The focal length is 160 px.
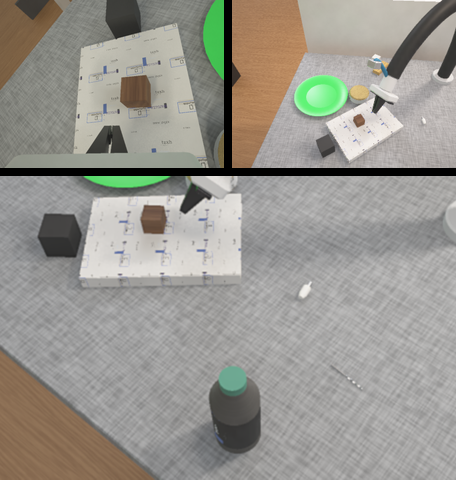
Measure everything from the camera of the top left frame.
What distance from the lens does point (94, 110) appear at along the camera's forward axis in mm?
235

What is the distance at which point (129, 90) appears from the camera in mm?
191

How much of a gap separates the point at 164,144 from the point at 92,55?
0.576 ft

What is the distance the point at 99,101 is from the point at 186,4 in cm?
21.8

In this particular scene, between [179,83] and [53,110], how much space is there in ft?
0.70

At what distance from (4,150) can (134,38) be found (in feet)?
0.98

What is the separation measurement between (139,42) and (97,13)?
0.473ft

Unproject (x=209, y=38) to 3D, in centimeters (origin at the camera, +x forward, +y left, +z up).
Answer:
(21.8, -13.3, 6.2)

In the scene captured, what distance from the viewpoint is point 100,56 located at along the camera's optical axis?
0.883 ft

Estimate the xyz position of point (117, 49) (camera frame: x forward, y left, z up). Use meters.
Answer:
(0.262, -0.009, 0.055)

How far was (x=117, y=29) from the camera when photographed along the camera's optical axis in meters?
0.28

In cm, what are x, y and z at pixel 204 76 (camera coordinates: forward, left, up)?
(21.6, -12.6, 1.0)

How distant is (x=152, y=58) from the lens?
231mm

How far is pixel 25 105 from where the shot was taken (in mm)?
323

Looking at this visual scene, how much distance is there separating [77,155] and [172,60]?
18.2 centimetres

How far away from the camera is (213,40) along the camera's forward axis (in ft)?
0.71

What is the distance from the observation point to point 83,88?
10.13 inches

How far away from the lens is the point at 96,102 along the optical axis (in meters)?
0.24
